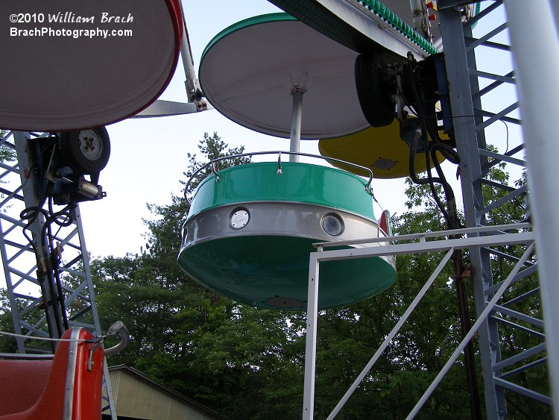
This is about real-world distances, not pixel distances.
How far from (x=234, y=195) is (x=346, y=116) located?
11.0ft

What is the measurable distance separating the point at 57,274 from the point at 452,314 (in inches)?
461

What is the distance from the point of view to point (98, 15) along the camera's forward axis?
4828mm

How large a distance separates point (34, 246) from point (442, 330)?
11990 millimetres

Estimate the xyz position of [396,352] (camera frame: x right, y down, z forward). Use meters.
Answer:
(3.37, 4.09, 18.00)

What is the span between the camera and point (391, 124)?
29.8 ft

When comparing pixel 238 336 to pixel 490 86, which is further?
pixel 238 336

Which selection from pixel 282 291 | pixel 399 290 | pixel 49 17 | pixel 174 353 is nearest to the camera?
pixel 49 17

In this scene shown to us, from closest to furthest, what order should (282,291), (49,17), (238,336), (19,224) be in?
1. (49,17)
2. (282,291)
3. (19,224)
4. (238,336)

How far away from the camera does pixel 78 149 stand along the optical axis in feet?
27.6

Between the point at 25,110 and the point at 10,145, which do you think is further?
the point at 10,145

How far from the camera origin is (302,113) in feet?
30.3

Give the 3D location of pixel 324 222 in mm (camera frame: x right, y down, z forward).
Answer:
(453, 127, 6293)

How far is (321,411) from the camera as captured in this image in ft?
56.9

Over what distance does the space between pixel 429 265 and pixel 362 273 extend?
11177 millimetres

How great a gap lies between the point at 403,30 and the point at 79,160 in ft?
15.1

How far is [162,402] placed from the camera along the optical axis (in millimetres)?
21250

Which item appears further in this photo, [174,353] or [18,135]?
[174,353]

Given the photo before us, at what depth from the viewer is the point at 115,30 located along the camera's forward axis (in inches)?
195

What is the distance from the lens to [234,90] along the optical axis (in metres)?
8.50

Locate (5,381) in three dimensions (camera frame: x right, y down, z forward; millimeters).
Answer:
(-2042, 1278, 4668)

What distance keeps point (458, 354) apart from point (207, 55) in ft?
15.6

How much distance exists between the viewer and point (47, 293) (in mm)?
8180
